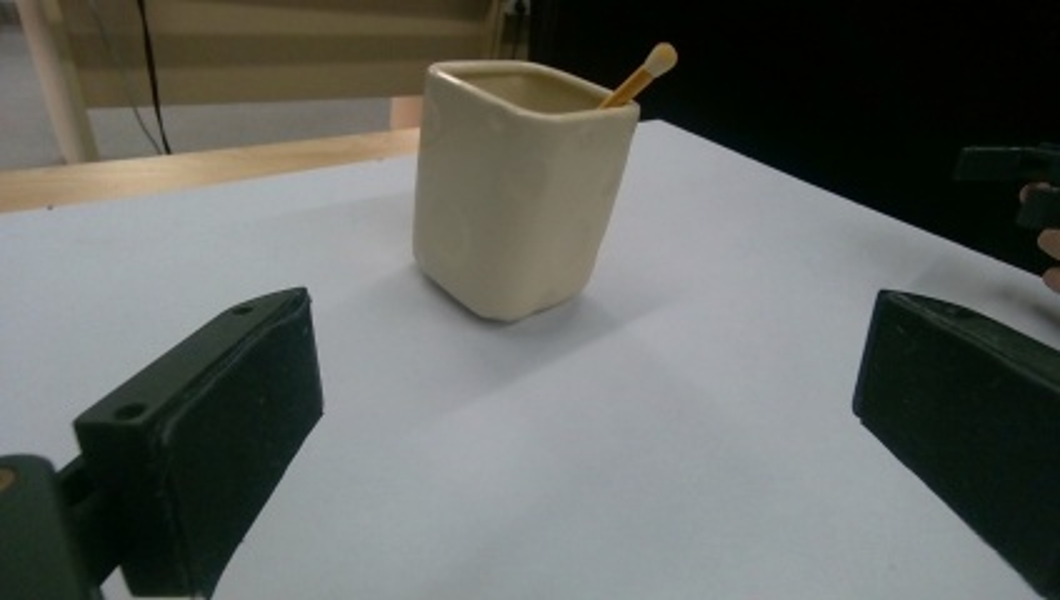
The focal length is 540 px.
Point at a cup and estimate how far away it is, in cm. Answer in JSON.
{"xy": [518, 188], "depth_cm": 22.8}
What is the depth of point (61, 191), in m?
0.328
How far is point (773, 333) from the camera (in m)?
0.321
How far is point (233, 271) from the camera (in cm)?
27.2
